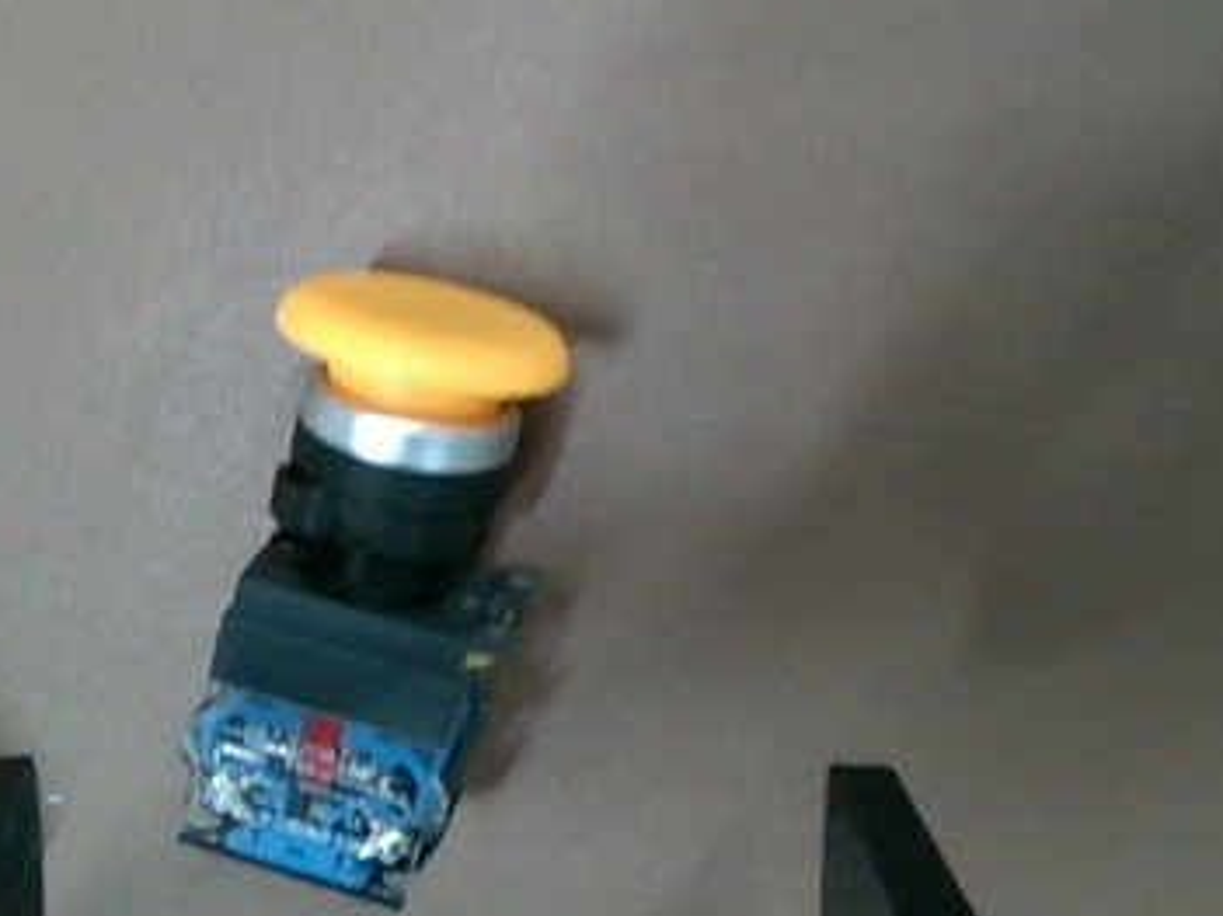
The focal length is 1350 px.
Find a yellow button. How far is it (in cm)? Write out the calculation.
Position in the image: (419, 346)
Edges: (275, 321), (567, 374)
Size in the image = sqrt((567 - 275)**2 + (374 - 321)**2) = 297 px
Actual size ~ 3.8 cm
Depth = focal length * actual size / size in the image = 1350 * 3.8 / 297 = 17.3 cm
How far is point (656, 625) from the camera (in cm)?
19.7
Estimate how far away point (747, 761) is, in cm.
19.7
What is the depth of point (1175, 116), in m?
0.180
